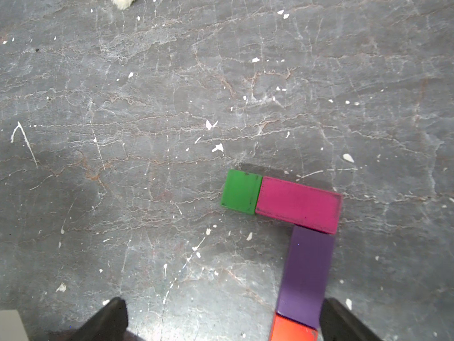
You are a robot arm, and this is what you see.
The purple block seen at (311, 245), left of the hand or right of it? right
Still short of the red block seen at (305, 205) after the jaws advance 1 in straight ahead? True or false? true
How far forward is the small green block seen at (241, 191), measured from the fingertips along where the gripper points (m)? ~0.09 m
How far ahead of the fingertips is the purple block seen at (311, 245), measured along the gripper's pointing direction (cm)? ~6 cm
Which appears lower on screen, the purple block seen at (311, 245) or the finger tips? the finger tips
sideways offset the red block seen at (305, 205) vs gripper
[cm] 6 cm to the right
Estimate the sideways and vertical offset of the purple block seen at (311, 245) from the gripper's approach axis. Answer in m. 0.06 m to the right, then 0.02 m down
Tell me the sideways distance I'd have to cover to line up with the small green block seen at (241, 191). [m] 0.01 m to the right
